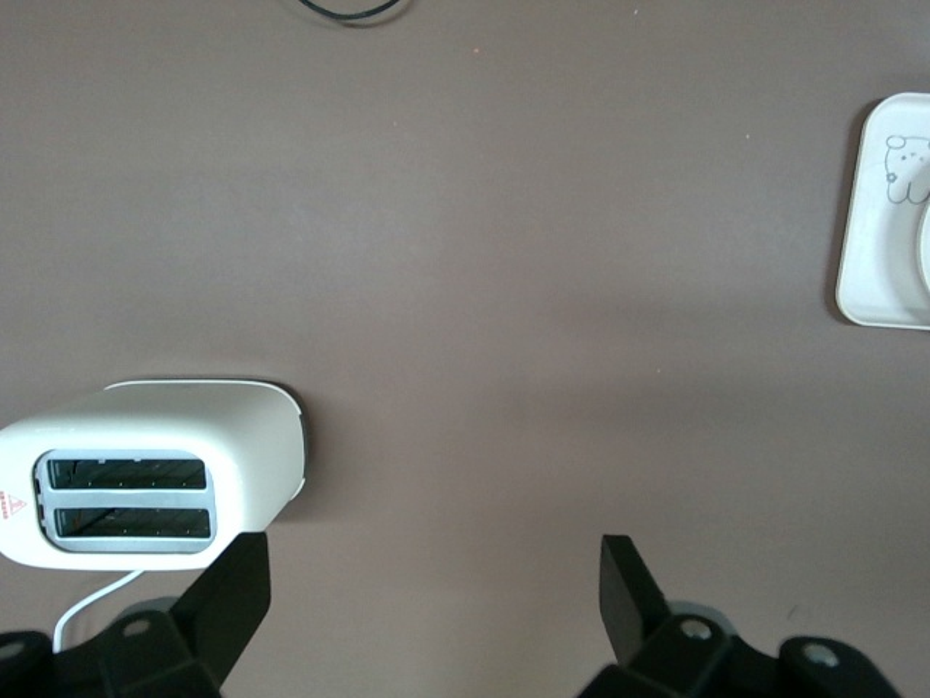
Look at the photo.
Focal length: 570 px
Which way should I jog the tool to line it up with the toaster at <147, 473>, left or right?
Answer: left
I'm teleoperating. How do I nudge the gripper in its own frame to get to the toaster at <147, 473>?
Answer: 273 mm left, then 70 mm down, then 321 mm forward
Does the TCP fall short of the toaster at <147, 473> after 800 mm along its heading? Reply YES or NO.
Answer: NO
